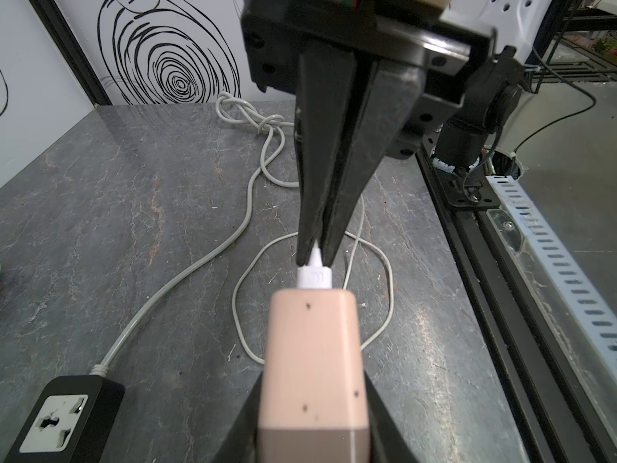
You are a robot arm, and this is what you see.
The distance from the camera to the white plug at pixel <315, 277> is 0.105 m.
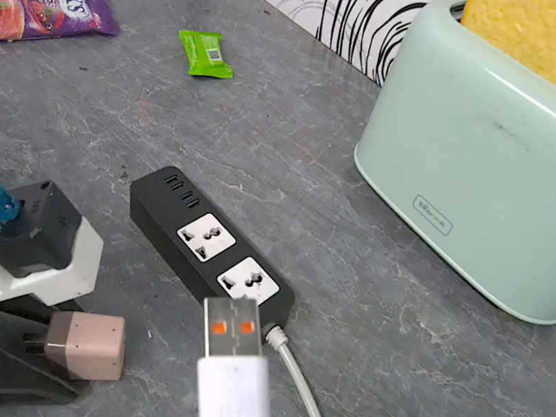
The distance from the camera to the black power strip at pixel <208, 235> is 0.359 m.
